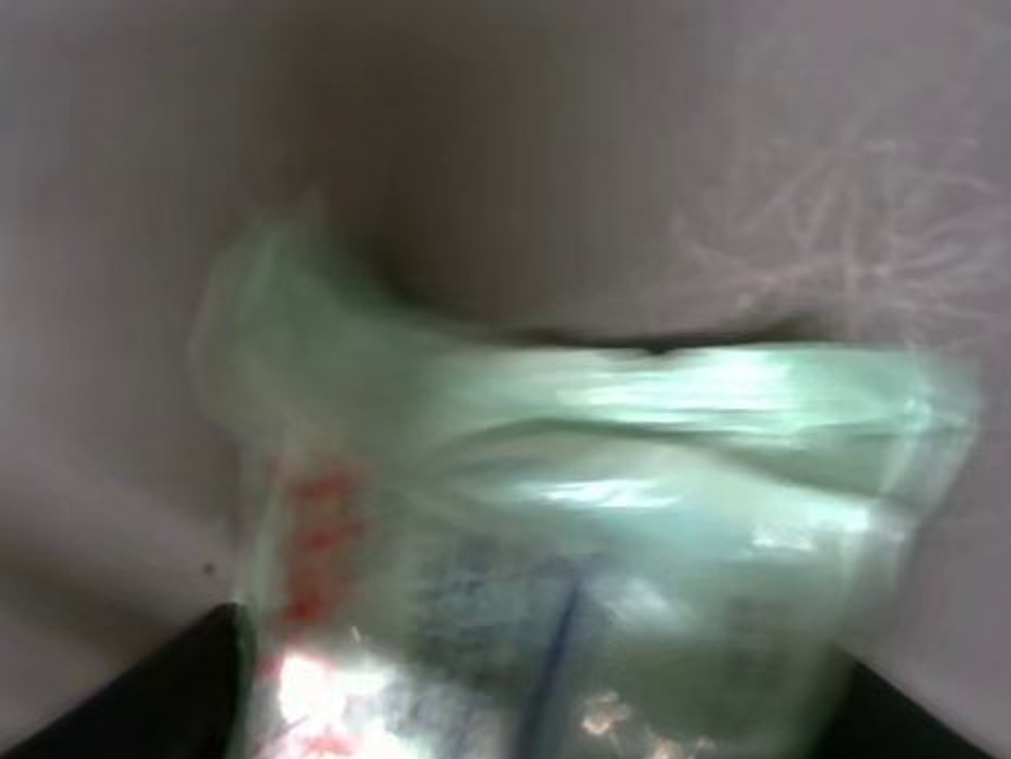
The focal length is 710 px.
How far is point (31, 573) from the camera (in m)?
0.116
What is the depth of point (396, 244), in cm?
9.1
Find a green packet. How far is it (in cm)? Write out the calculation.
Position in the image: (577, 542)
Opposite edges: (246, 495), (865, 626)
Span in pixels = √((865 - 246)² + (626 - 495)²) = 633 px
Physical span ≈ 8.5 cm
Distance from the camera = focal length · physical span / span in pixels = 710 · 8.5 / 633 = 9.5 cm
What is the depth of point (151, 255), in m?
0.097
